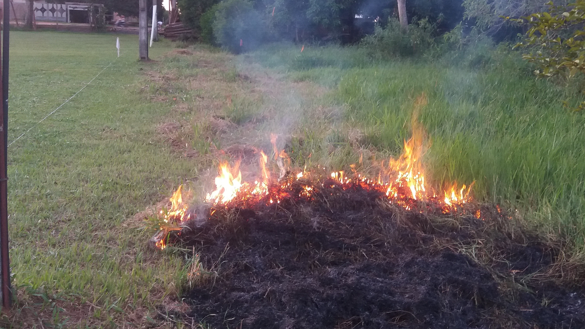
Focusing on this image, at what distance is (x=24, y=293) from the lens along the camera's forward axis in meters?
3.25

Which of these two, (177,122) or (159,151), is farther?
(177,122)

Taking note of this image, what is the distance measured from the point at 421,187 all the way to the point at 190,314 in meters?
2.21

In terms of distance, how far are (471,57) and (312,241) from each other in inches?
442

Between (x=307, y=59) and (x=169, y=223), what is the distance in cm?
1219

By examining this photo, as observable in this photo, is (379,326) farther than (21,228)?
No

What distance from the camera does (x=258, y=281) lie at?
12.3 ft

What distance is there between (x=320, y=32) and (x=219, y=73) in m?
9.28

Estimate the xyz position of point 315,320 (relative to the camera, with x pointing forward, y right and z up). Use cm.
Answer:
(329, 12, -83)

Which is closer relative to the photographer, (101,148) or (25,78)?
(101,148)

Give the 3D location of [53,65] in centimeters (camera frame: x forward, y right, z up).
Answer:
(1554, -585, 242)

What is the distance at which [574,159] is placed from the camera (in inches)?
200

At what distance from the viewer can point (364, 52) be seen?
17.7 metres

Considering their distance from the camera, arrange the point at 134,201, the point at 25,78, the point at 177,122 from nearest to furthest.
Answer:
the point at 134,201 < the point at 177,122 < the point at 25,78

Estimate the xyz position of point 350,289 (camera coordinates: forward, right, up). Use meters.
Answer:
(3.51, 0.33, -0.70)

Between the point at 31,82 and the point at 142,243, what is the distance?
9077 millimetres

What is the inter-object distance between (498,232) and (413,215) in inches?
23.2

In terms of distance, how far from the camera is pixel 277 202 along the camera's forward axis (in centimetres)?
453

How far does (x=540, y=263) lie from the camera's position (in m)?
3.76

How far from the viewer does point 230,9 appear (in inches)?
905

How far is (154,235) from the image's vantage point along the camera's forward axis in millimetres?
4288

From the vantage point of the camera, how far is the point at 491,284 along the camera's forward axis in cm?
351

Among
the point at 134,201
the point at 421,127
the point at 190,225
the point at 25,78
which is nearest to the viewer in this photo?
the point at 190,225
